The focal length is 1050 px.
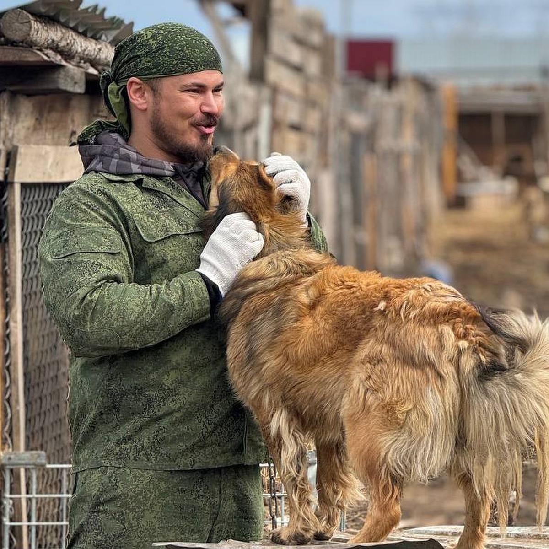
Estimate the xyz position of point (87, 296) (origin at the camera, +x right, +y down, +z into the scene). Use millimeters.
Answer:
(-575, 67, 3229)

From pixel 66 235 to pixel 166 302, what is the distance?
0.40m

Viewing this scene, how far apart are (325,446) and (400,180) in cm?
1608

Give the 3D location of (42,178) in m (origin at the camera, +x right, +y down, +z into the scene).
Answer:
(-1.10, -0.45, 4.96)

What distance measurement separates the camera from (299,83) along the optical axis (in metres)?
12.2

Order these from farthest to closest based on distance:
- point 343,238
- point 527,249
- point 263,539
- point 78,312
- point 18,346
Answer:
point 527,249 > point 343,238 > point 18,346 > point 263,539 > point 78,312

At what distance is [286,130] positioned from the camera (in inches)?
455

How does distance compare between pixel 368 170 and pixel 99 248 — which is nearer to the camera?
pixel 99 248

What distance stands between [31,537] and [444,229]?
2111 cm

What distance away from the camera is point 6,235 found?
16.0 feet

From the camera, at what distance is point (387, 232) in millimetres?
18344

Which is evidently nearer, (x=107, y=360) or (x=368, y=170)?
(x=107, y=360)

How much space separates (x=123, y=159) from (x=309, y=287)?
0.77 meters

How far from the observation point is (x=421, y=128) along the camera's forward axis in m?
23.4

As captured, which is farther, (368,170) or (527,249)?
(527,249)

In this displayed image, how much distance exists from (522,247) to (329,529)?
722 inches

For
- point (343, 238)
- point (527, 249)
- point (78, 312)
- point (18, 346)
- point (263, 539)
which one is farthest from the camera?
point (527, 249)

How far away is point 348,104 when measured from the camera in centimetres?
1639

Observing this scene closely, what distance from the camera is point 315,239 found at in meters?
3.84

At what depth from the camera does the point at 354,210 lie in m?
15.7

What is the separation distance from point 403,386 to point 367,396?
0.11 metres

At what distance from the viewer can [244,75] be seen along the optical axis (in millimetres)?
10820

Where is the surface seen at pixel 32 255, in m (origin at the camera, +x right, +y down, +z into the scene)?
(-1.20, -0.09, 5.22)
